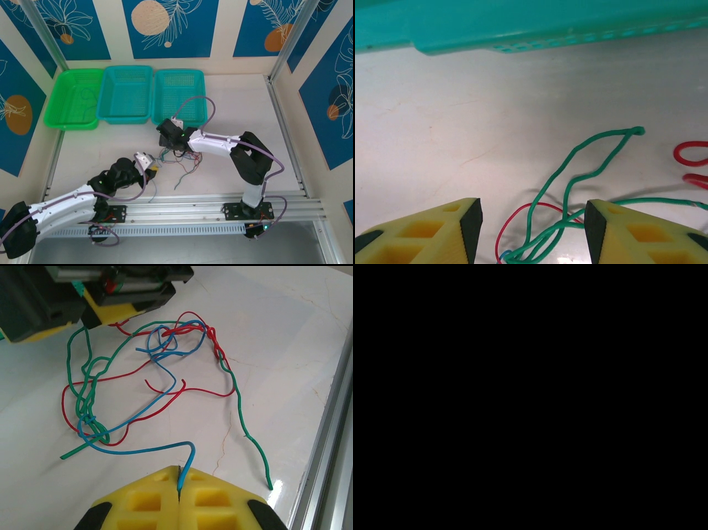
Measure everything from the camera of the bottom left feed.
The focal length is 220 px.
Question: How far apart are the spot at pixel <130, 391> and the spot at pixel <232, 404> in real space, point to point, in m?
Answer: 0.107 m

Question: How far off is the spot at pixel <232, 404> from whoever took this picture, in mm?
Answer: 229 mm

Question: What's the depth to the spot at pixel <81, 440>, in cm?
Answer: 18.4 cm

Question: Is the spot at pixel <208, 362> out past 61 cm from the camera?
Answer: No

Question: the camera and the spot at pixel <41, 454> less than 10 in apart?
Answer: Yes

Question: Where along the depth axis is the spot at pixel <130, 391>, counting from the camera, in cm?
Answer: 22.0 cm

